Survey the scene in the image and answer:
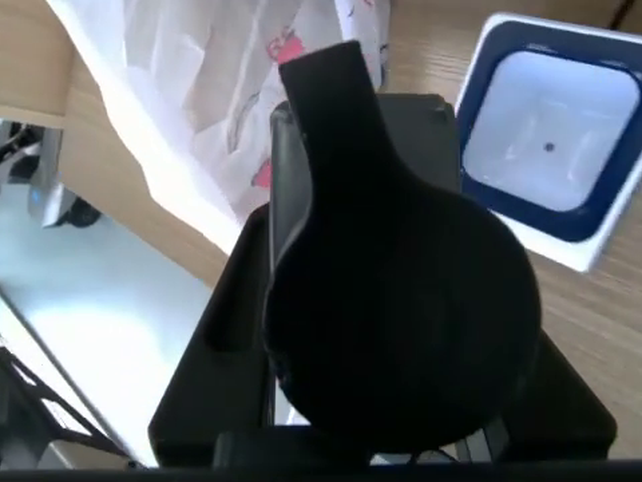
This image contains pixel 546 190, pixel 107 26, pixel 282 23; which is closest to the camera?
pixel 546 190

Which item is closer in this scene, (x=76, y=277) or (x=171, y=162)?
(x=171, y=162)

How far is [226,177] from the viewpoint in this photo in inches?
15.94

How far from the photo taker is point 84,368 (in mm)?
1825

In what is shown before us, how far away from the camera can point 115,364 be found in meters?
1.711

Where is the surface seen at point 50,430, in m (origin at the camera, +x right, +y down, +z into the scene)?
(-0.267, 0.187, 0.423)

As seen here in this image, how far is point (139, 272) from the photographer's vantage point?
1.622m

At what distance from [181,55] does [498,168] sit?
32.5cm

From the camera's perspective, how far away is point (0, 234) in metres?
2.279

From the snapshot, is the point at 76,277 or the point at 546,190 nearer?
the point at 546,190

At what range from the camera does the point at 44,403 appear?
451mm

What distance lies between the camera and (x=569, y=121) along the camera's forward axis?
0.667 ft

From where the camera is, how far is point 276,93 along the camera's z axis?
0.378 meters

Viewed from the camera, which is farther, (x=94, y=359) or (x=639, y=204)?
(x=94, y=359)

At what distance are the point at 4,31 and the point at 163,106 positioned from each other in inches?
14.52

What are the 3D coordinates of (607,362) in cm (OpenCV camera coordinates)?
(15.8, 6.7, 24.5)

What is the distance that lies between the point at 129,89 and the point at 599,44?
0.281m

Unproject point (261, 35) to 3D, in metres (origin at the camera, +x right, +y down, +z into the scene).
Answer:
(-0.053, -0.184, 0.389)

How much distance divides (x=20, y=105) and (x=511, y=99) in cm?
62.1

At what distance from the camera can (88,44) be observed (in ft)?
0.958

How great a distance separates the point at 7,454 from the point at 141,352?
1260mm

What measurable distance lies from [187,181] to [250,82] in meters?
0.129

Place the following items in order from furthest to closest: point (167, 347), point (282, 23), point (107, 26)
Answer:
point (167, 347) → point (282, 23) → point (107, 26)
